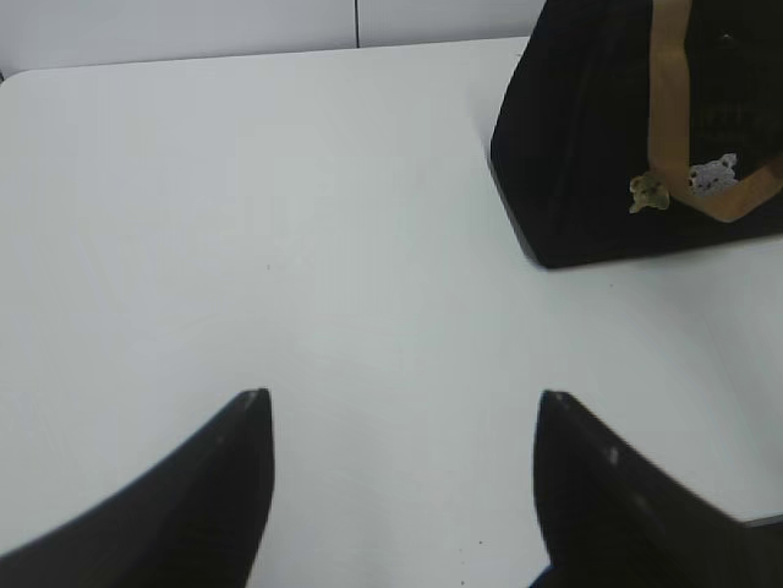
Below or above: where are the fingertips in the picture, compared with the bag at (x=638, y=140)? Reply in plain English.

The fingertips appear below the bag at (x=638, y=140) in the picture.

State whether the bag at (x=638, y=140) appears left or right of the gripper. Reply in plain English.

Relative to the end effector, the bag at (x=638, y=140) falls on the right.

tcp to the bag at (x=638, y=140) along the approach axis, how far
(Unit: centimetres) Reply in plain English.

Looking down the gripper's axis, the fingertips are behind the bag at (x=638, y=140) by 33.9 cm.

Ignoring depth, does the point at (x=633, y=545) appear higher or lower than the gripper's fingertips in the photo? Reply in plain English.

In the photo, the point at (x=633, y=545) appears lower than the gripper's fingertips.

